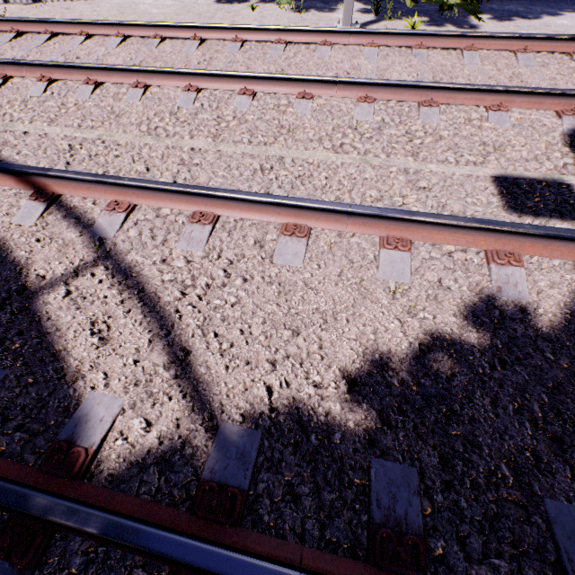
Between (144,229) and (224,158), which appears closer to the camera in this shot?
(144,229)

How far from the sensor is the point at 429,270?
2.09 metres

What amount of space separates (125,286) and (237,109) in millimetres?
2877

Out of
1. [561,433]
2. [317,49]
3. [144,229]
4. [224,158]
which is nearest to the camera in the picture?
[561,433]

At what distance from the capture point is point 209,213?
240 centimetres

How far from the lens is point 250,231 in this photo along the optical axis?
236 cm

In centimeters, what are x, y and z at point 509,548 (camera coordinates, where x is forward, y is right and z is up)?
(122, 94, -111)

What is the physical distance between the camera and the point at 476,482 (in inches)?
53.5

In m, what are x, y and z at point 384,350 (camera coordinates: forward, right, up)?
(1.75, 0.59, -0.39)

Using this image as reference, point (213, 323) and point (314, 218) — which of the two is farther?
point (314, 218)

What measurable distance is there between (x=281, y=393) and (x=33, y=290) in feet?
6.39

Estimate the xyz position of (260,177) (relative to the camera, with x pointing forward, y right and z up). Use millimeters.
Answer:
(2859, -264, 1095)

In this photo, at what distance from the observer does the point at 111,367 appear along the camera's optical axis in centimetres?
173

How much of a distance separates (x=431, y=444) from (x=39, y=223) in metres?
3.34

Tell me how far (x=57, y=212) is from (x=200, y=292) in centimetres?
168

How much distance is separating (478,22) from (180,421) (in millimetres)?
9157

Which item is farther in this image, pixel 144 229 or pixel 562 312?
pixel 144 229

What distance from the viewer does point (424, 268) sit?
210cm

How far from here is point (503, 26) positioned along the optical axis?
593cm

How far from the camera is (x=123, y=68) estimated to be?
4.00m

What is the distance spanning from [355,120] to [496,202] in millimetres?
1871

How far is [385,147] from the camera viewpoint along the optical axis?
3254mm

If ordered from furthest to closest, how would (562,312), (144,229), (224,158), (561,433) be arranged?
(224,158) → (144,229) → (562,312) → (561,433)
